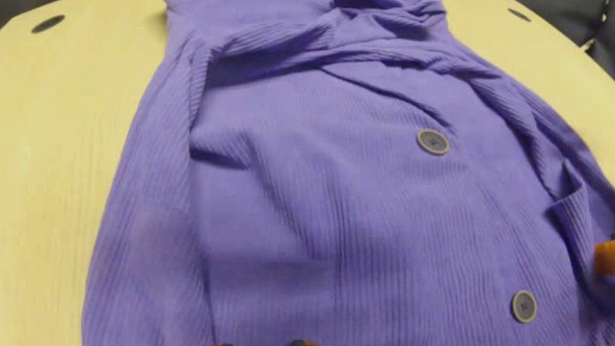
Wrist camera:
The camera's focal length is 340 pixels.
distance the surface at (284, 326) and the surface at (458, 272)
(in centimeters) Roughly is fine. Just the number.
11
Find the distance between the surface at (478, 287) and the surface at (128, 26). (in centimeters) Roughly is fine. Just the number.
48
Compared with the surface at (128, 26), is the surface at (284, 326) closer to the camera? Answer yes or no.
yes
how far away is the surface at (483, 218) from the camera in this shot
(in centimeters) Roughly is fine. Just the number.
20
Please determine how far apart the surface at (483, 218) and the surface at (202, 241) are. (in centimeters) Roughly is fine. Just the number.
18
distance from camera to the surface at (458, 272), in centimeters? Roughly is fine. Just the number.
17
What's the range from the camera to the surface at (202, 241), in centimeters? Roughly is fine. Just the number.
17
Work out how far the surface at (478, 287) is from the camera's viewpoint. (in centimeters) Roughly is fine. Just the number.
17
